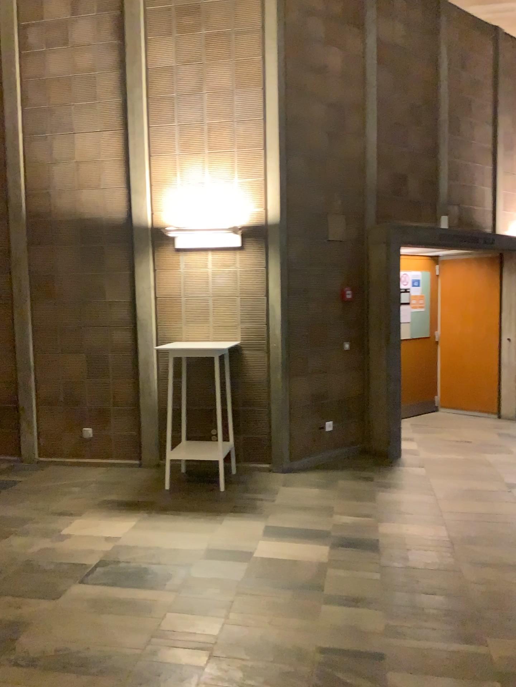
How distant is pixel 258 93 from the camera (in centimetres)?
490

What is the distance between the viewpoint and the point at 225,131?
4965 mm

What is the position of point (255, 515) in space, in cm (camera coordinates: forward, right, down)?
(407, -1, 128)

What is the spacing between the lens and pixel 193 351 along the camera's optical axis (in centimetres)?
471

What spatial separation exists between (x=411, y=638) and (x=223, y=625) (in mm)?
869

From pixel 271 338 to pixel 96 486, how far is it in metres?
1.90

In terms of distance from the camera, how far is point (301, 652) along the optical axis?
251cm

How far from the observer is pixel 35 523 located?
3951 mm

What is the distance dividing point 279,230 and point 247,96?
119cm

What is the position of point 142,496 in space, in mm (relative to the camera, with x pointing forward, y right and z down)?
(4449, -893, 1254)

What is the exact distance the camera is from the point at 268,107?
4.88m

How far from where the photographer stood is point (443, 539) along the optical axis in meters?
3.62

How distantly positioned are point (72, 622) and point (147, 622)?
37 cm

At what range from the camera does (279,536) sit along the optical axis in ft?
12.1

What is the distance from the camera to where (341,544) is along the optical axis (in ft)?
11.7

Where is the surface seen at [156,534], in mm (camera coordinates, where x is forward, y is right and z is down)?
(3746, -664, 1303)

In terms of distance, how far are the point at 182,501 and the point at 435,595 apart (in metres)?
2.04
